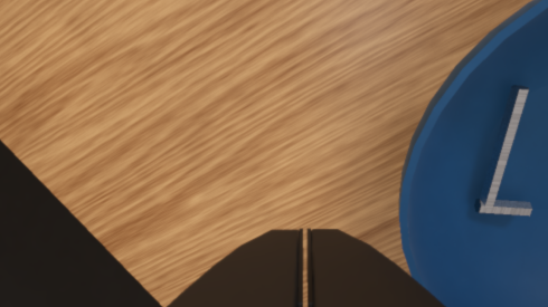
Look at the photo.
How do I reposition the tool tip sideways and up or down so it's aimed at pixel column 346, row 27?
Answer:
0.02 m to the right, 0.05 m up
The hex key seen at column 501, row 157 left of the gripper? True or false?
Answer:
false
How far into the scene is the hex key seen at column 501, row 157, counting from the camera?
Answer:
0.18 m
